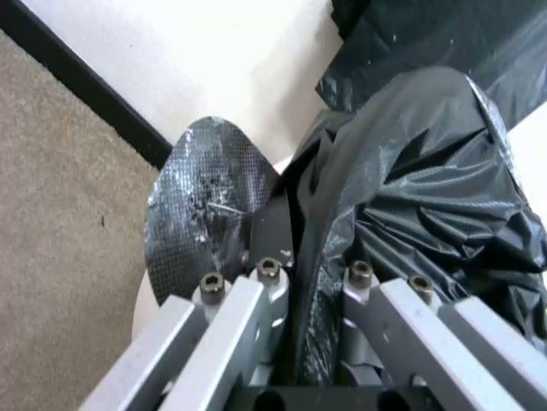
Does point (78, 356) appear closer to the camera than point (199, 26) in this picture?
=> Yes
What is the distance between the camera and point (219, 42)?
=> 44.3 centimeters
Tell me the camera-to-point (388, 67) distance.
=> 35.8 centimeters
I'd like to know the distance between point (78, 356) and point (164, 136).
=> 30.9 centimeters
